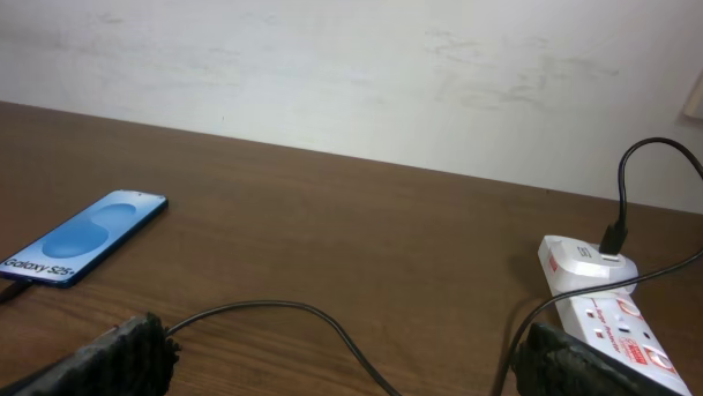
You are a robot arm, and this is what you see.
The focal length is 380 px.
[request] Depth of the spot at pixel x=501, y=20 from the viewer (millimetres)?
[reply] ~504 millimetres
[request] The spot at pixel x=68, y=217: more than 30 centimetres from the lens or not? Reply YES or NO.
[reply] YES
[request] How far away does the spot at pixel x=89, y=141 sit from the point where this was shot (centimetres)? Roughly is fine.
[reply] ~60 centimetres
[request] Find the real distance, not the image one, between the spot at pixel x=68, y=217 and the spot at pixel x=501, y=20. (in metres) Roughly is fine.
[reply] ~0.59 metres
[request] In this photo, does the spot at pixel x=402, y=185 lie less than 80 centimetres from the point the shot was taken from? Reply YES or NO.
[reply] YES
